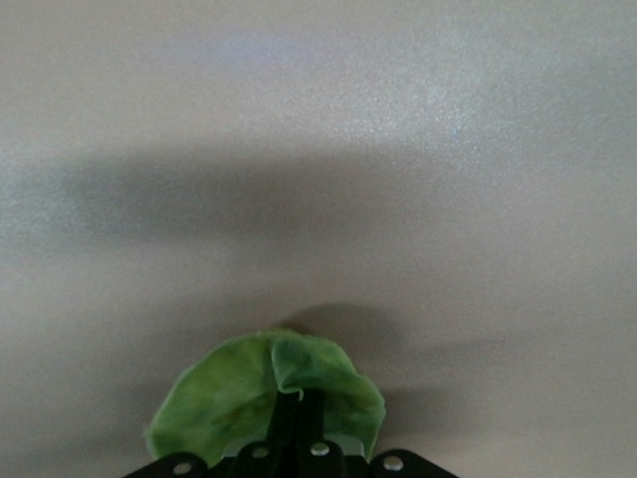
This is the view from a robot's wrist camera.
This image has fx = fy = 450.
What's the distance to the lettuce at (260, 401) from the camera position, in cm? 14.4 cm
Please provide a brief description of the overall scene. A dark gripper at the bottom of the view is holding a crumpled, leaf-like item. Behind it is a plain, slightly shiny surface crossed by soft shadows, with no other distinct objects in view.
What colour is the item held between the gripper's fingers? The item held by the gripper is green.
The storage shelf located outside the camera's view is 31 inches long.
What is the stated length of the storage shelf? 31 inches
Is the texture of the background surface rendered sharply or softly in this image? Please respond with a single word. Softly
